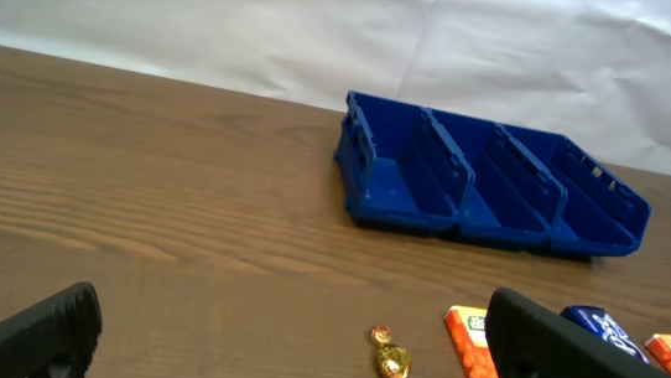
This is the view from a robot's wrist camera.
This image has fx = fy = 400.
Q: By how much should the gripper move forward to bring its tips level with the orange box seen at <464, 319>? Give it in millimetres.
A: 156 millimetres
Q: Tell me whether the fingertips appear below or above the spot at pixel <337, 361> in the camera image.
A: above
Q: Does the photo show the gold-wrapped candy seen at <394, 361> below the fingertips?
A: yes
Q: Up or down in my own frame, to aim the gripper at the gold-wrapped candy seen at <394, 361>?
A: down
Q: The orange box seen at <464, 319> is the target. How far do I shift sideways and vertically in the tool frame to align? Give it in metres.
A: 0.127 metres to the right and 0.167 metres down
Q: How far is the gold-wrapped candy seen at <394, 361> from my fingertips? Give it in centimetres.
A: 20.9 centimetres
